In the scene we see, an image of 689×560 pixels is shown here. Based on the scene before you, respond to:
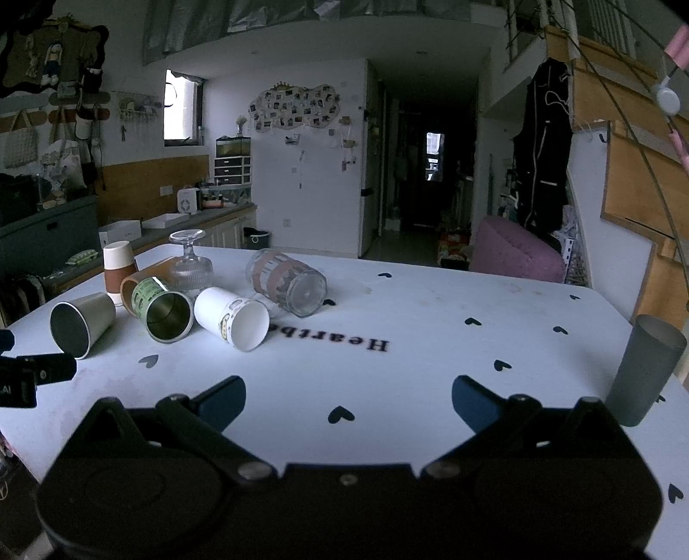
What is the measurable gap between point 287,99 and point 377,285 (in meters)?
2.632

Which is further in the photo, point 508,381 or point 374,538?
point 508,381

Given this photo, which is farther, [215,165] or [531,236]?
[215,165]

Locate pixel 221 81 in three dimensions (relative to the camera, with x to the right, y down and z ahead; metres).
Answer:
(-1.276, -2.145, 2.434)

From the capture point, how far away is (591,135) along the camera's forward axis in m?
0.560

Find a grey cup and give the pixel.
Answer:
[646, 365]

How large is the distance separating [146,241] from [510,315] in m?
1.899

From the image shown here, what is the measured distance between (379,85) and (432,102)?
1034mm

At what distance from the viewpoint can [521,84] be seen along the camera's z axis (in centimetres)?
108.0

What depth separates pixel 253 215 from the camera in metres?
2.867

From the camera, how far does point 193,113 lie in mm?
2481

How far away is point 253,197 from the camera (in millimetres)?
2845

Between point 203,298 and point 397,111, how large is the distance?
13.387ft

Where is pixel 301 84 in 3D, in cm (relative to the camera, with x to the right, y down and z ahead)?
(-44.5, -189.7, 235.0)

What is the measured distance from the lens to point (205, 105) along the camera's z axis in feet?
8.354

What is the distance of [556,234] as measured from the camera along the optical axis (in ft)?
2.718

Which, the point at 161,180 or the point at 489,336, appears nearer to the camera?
the point at 489,336

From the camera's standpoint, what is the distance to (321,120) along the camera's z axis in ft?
8.045
